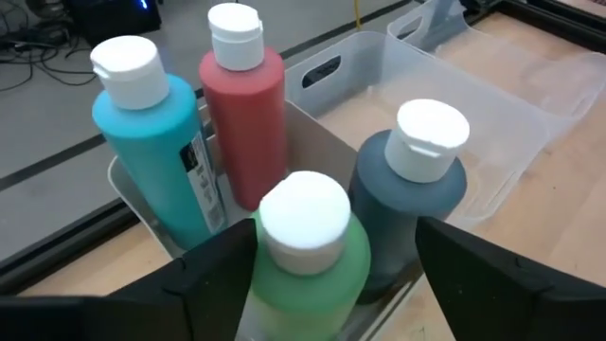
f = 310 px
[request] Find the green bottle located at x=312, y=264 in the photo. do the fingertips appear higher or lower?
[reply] higher
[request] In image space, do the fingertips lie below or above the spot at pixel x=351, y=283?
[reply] above
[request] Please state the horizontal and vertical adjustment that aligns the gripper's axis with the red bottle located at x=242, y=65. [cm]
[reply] left by 4.4 cm, up by 5.4 cm
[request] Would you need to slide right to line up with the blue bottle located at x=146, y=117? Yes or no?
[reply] no
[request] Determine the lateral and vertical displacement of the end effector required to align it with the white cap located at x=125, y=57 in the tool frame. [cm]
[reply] left by 9.0 cm, up by 5.8 cm
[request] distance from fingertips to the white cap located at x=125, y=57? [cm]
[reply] 11.7 cm
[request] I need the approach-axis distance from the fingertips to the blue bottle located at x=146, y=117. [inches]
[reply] 2.0 in
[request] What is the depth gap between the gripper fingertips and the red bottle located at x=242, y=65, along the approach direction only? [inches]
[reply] 3.1 in
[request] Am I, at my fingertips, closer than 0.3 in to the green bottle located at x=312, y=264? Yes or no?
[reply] no
